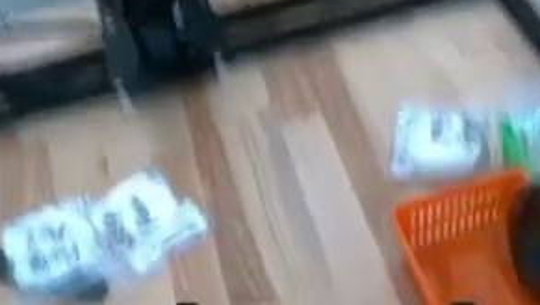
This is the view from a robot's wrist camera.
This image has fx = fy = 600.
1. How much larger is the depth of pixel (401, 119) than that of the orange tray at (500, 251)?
about 7.5 centimeters
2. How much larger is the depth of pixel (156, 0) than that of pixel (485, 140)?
about 8.4 centimeters
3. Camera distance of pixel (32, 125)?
about 64.4 centimeters
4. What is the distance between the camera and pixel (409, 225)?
about 47.1 centimeters
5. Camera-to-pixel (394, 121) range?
about 58.8 centimeters
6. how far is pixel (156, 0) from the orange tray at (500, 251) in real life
about 39.6 centimeters
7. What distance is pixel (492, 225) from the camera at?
about 48.7 centimeters
